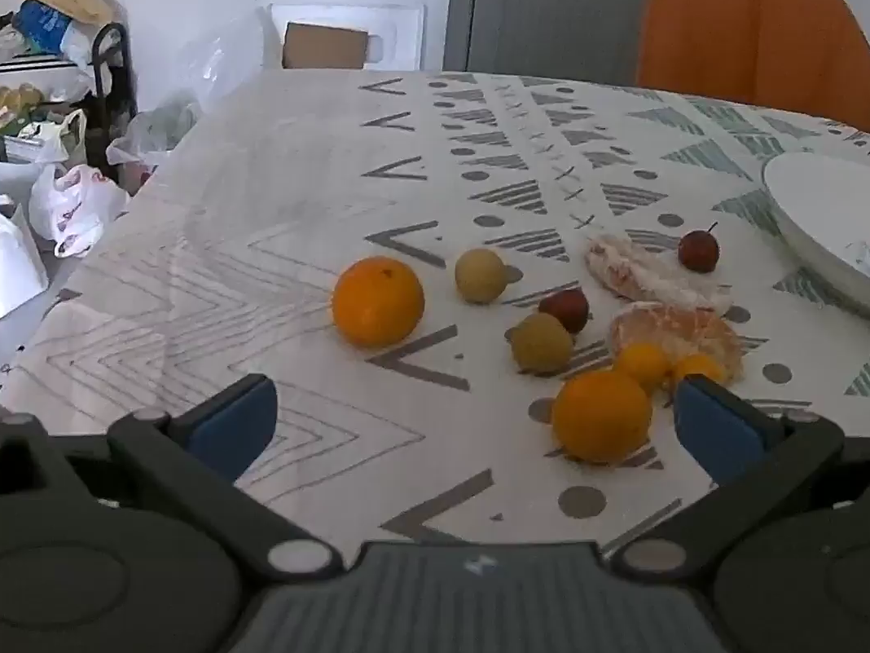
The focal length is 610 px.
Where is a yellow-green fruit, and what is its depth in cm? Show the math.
Pixel: (477, 274)
Edges: (481, 248), (481, 303)
Size in pixels = 303 - 248 = 55 px
Actual size ≈ 2.8 cm
Distance from the camera = focal length · actual size / size in pixels = 610 · 2.8 / 55 = 31.1 cm
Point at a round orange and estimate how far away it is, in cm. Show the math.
Pixel: (378, 300)
Edges: (332, 307), (424, 294)
Size in pixels = √((424 - 332)² + (307 - 294)²) = 93 px
Actual size ≈ 4.1 cm
Distance from the camera = focal length · actual size / size in pixels = 610 · 4.1 / 93 = 26.9 cm
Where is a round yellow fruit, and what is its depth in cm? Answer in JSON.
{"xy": [645, 362], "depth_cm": 25.9}
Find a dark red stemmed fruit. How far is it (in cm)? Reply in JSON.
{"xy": [699, 248], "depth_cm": 34.8}
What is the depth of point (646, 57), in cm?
79.0
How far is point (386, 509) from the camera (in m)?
0.199
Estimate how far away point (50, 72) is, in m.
1.418
